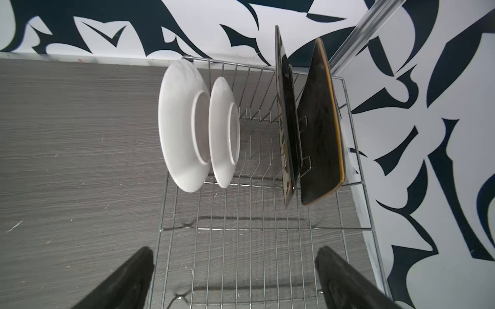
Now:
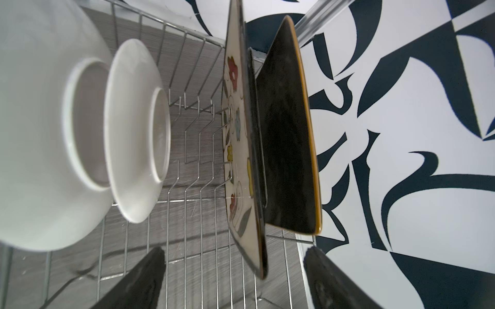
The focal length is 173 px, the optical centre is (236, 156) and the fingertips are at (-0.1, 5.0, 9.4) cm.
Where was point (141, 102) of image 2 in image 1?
[224, 112]
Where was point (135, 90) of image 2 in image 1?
[222, 103]
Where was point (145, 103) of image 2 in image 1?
[226, 112]
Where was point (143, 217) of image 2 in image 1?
[224, 183]
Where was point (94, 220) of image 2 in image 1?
[201, 180]
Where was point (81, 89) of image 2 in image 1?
[197, 106]
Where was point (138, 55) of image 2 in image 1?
[223, 86]
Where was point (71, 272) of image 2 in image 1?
[181, 223]
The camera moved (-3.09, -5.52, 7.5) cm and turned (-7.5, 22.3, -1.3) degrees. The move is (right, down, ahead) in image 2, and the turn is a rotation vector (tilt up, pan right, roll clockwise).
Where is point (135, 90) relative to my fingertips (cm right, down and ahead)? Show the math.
Match in image 1: (222, 103)
Lens distortion: small, but non-square pixels can throw off triangulation
Depth by eye ≈ 14.2 cm
Right of the camera ≈ -8.3 cm
Down from the camera ≈ -5.1 cm
Offset = (right, down, depth) − fingertips = (-8.3, -5.1, 14.2) − (-0.1, 5.0, 9.4) = (-8.2, -10.1, 4.8) cm
Between the fingers? no
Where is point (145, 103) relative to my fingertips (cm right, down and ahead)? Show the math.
Match in image 1: (226, 112)
Lens distortion: small
Corrected for the turn = (226, 112) rotated by (7.5, -22.3, 1.3) degrees = (152, 79)
Disparity in y = 79 − 103 = -24 px
Pixels from centre = 79 − 156 = -77 px
Depth = (focal length × move down − pixels from centre × move ahead) ÷ disparity = (173 × (-5.52) − (-77) × 7.5) ÷ (-24) = (-954.96 − (-577.5)) ÷ (-24) = -377.46 ÷ (-24) = 15.7 cm
Right of the camera ≈ -8.3 cm
Down from the camera ≈ -4.5 cm
Offset = (right, down, depth) − fingertips = (-8.3, -4.5, 15.7) − (-0.1, 5.0, 9.4) = (-8.2, -9.5, 6.3) cm
Between the fingers? no
